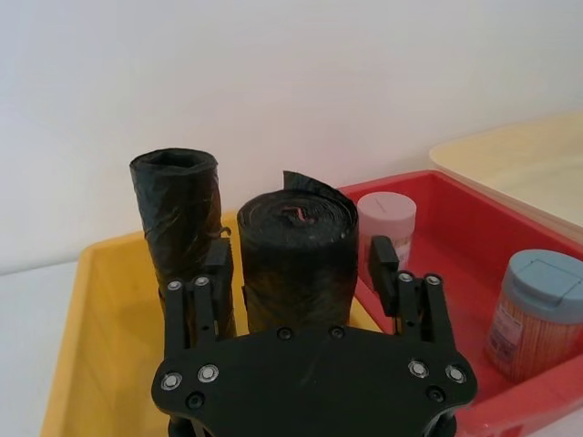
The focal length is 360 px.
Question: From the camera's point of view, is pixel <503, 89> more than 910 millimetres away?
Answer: no

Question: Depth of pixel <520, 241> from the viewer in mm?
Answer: 319 millimetres

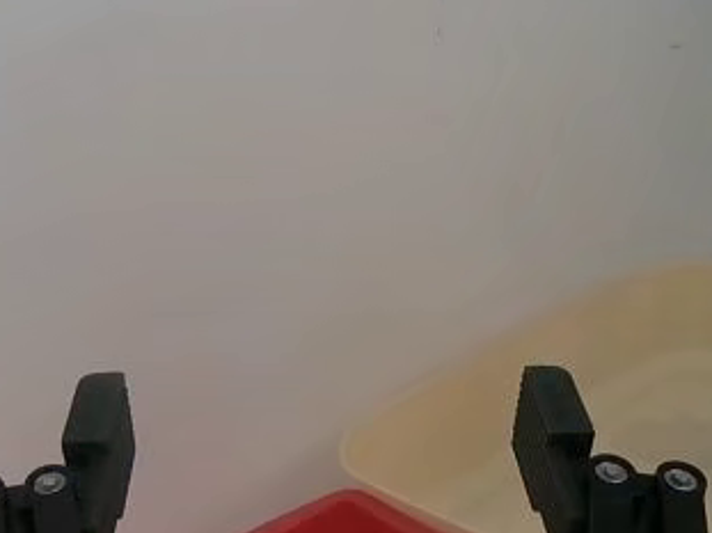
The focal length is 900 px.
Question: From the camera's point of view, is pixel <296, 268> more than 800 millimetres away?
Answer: no

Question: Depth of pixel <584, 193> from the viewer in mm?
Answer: 640 millimetres

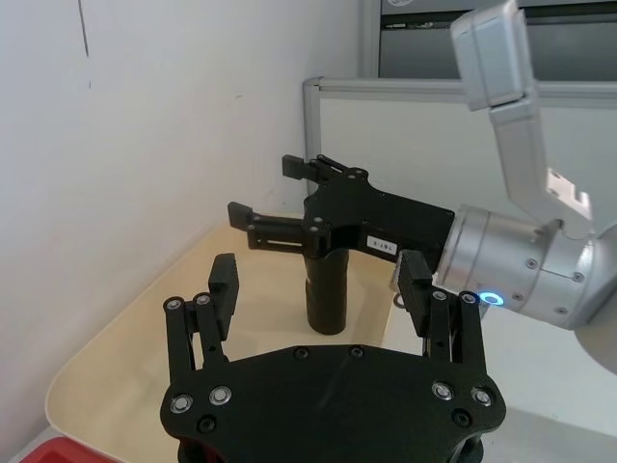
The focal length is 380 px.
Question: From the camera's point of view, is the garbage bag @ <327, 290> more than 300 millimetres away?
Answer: yes

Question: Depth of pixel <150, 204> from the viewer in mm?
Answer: 382 millimetres

